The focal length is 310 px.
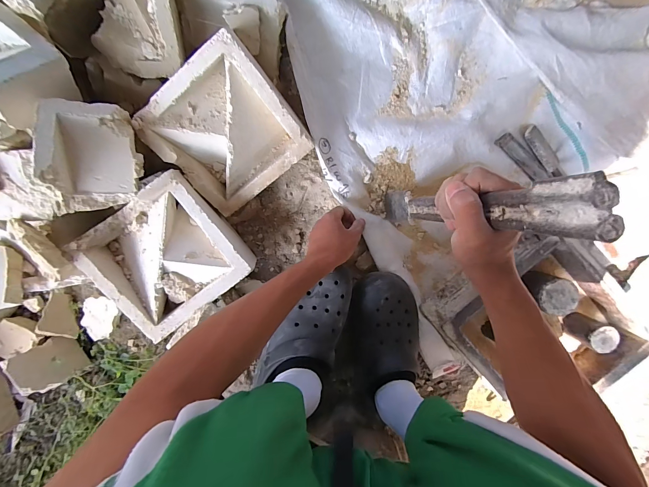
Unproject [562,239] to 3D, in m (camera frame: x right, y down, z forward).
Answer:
(0.355, -0.006, 0.455)

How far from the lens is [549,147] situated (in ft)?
1.813

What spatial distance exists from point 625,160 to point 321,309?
22.99 inches

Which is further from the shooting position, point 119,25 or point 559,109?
point 559,109

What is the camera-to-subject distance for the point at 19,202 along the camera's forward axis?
1.422 ft

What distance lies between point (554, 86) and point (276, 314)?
582 millimetres

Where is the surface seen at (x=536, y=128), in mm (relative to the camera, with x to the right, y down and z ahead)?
(378, -205, 545)

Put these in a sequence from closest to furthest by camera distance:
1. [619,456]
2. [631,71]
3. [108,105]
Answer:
1. [619,456]
2. [108,105]
3. [631,71]

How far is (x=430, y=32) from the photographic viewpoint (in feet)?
1.758

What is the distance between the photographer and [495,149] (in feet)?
1.783

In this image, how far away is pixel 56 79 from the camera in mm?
392

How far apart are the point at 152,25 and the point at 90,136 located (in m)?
0.182

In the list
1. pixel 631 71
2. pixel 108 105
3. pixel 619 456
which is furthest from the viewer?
pixel 631 71

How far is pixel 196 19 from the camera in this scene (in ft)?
1.625

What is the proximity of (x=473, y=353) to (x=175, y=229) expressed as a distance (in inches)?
20.18

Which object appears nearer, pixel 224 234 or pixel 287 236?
pixel 224 234

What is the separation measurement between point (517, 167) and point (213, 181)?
54.3 centimetres

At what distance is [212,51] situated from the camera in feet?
1.343

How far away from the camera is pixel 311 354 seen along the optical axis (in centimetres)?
44.3

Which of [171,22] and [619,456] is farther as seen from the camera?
[171,22]

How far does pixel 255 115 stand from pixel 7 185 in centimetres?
35.7

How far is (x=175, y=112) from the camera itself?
1.490 feet

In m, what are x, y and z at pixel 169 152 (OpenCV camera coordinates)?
(-0.240, -0.140, 0.474)
